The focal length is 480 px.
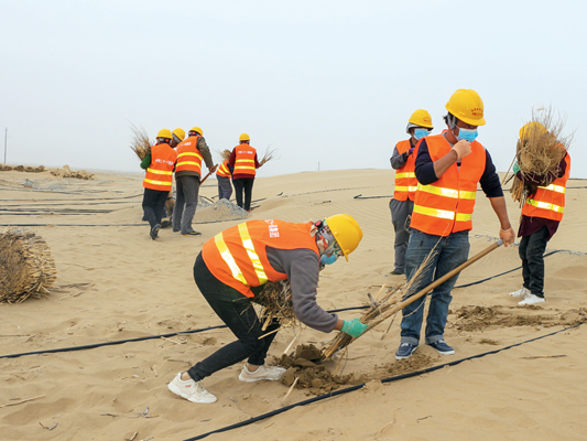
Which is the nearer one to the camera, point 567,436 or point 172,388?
point 567,436

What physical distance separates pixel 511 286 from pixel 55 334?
5.14m

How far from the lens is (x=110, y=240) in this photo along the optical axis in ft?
27.7

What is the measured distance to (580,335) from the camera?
3850 mm

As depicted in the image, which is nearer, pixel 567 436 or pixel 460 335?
pixel 567 436

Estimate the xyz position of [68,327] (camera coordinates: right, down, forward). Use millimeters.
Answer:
(-2001, 956, 4221)

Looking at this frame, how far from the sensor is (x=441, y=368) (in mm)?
3320

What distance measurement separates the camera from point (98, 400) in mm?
2992

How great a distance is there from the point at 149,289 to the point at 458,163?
12.9 feet

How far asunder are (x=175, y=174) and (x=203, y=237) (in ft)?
4.22

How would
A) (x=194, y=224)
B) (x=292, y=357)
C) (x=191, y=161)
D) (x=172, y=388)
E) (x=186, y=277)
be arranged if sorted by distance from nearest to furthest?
(x=172, y=388) < (x=292, y=357) < (x=186, y=277) < (x=191, y=161) < (x=194, y=224)

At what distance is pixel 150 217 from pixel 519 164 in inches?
238

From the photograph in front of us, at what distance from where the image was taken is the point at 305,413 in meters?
2.78

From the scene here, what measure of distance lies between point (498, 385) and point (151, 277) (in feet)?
15.0

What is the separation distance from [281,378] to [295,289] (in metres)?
0.95

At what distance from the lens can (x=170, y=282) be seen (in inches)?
240

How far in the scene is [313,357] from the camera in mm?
3492

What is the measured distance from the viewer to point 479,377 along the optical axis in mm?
3180

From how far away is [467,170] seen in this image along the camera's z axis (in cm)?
340

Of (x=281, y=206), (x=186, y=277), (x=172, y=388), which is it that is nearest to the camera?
(x=172, y=388)

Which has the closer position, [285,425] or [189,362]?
[285,425]

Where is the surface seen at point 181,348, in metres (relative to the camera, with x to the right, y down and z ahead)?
(-0.92, 1.05, 3.90)

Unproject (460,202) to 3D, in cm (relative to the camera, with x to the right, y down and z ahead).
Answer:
(119, -13, 340)
